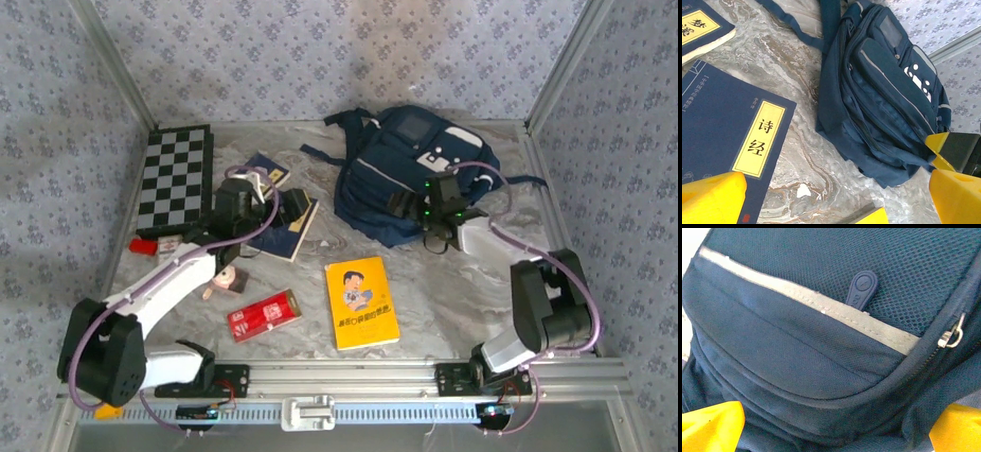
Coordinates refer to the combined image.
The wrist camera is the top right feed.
Q1. does the gripper need to shift left to line up with the navy book at pixel x=729, y=144
Reply YES or NO.
A1. YES

Q2. Along the gripper's pointing direction, how far is the fingertip plane from the navy book at pixel x=729, y=144 (centimeters)? Just the number.
A2. 9.6

